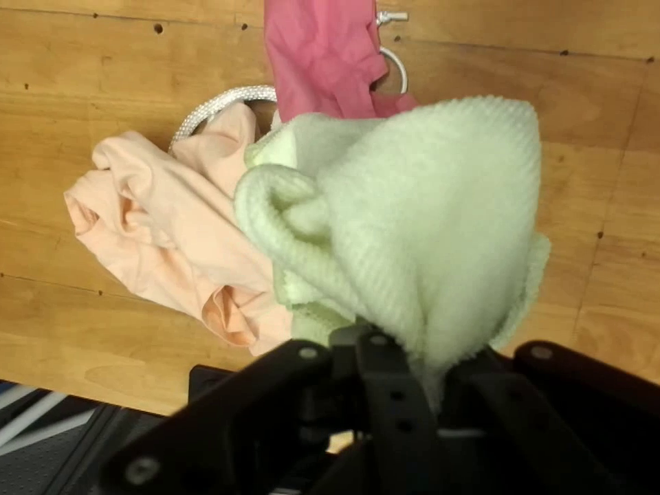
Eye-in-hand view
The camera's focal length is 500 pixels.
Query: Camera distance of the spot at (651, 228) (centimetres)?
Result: 48.8 centimetres
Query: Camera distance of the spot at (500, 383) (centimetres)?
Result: 10.4 centimetres
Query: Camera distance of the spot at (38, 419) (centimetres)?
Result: 119.5 centimetres
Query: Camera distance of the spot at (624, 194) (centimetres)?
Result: 48.3 centimetres
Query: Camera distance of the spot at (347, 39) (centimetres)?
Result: 46.2 centimetres
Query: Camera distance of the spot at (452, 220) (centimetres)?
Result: 13.8 centimetres
